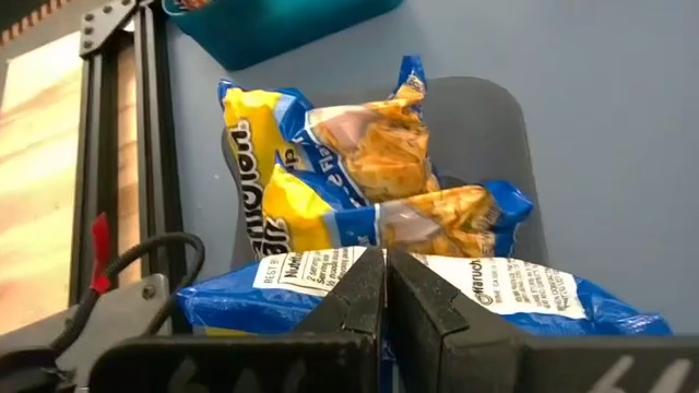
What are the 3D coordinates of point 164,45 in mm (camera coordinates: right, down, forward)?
(-173, -142, 322)

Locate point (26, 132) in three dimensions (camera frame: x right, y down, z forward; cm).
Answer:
(-29.5, -6.1, 31.7)

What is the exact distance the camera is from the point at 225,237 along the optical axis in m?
0.24

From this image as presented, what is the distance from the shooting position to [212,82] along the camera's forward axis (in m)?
0.30

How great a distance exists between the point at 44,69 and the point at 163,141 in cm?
19.8

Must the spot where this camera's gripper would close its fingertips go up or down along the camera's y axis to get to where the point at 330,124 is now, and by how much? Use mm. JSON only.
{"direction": "up", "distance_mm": 48}

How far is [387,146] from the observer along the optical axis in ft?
0.46

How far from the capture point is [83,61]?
315 mm

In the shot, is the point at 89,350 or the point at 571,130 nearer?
the point at 89,350

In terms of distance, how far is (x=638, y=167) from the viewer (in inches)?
7.86

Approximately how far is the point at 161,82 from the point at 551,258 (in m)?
0.32

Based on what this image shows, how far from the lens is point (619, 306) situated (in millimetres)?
90

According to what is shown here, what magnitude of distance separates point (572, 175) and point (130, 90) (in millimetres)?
344

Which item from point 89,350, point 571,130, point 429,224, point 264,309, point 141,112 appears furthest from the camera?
point 141,112

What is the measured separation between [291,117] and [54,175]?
0.873 ft

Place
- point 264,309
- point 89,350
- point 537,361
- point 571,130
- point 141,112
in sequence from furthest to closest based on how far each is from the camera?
1. point 141,112
2. point 571,130
3. point 89,350
4. point 264,309
5. point 537,361

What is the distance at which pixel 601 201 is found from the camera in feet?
0.65

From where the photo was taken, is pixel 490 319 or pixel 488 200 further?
pixel 488 200

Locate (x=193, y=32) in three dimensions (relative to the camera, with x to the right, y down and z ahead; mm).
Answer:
(-115, -121, 254)

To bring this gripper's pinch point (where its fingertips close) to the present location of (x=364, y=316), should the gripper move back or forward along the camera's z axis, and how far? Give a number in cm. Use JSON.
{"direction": "back", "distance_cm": 4.5}

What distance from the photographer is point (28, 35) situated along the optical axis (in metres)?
0.38

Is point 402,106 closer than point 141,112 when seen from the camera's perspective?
Yes

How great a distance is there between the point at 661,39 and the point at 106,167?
1.313ft

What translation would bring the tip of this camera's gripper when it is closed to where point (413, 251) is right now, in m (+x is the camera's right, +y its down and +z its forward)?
(0.011, -0.001, 0.016)

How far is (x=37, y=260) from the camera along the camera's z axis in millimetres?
264

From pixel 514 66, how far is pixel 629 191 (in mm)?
108

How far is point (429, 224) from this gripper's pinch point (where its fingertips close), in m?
0.03
